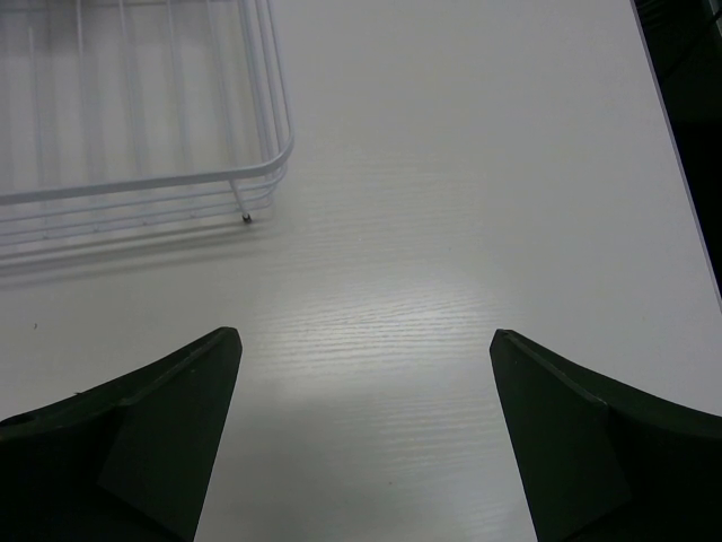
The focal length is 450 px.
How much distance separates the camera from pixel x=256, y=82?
Close to 342 millimeters.

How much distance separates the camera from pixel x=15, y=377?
Close to 271 millimeters.

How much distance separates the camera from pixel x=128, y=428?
Close to 82 millimeters.

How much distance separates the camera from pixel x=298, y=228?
Close to 320 millimeters.

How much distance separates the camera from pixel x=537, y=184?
Close to 358 millimeters.

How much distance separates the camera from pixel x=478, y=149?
Close to 358 millimeters.

